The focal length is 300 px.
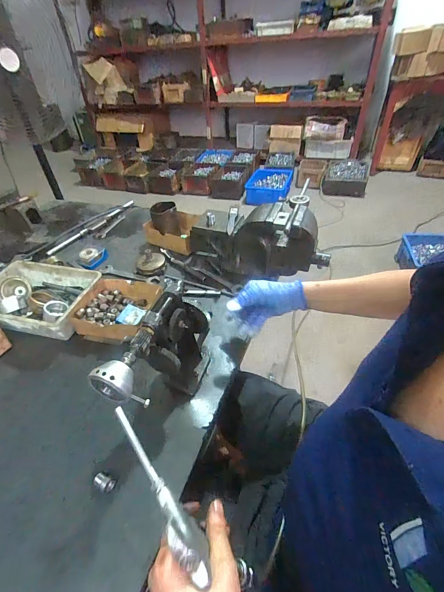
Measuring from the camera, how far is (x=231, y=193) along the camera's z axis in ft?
8.791

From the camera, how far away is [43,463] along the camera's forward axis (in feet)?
1.396

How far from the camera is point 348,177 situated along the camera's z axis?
2522 mm

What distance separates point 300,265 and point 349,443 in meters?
0.485

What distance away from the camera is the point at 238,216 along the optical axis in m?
0.740

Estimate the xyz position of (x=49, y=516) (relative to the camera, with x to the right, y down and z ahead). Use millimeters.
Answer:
(-226, 289, 371)

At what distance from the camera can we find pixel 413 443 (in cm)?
17.5

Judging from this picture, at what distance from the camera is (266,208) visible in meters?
0.692

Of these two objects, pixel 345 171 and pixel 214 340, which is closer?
pixel 214 340

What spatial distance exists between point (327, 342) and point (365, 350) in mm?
168

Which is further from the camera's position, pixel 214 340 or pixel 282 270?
pixel 282 270

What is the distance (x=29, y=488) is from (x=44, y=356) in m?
0.264

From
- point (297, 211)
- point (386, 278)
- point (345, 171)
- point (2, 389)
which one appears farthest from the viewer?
point (345, 171)

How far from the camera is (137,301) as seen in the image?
0.681 meters

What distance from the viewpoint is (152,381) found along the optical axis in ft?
1.632

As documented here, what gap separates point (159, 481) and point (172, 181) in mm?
2776

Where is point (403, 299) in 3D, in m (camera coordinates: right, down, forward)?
(0.280, 0.006, 0.466)

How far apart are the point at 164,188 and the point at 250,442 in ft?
8.238

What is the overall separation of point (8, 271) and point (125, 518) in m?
0.627

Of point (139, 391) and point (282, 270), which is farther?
point (282, 270)

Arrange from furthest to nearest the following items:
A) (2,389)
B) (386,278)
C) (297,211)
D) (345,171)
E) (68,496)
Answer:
(345,171), (297,211), (2,389), (386,278), (68,496)

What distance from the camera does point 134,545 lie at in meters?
0.349

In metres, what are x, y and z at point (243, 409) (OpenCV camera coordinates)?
(0.044, 0.234, 0.602)
